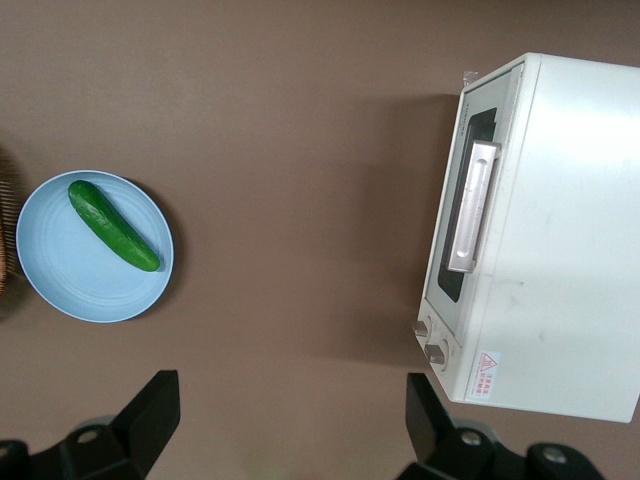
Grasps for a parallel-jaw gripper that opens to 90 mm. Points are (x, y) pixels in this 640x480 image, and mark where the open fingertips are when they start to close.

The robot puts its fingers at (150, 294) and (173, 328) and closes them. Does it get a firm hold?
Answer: No

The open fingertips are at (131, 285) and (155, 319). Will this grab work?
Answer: Yes

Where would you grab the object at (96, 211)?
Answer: [[97, 239], [135, 211]]

